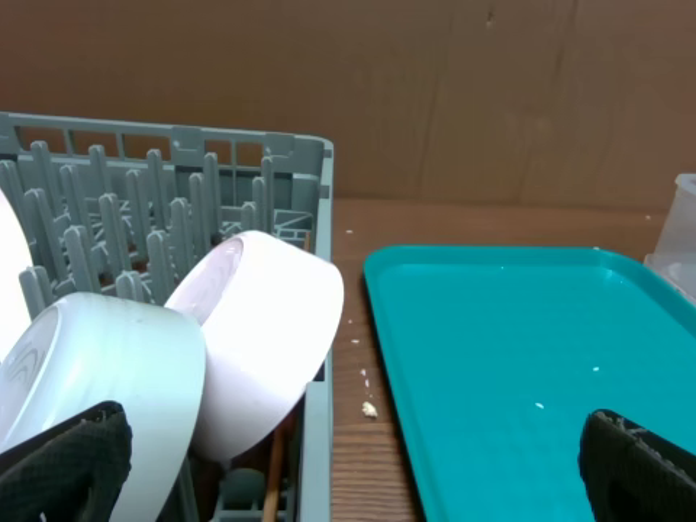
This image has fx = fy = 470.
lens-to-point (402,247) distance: 19 in
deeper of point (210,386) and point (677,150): Point (677,150)
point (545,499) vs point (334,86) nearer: Point (545,499)
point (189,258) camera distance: 15 in
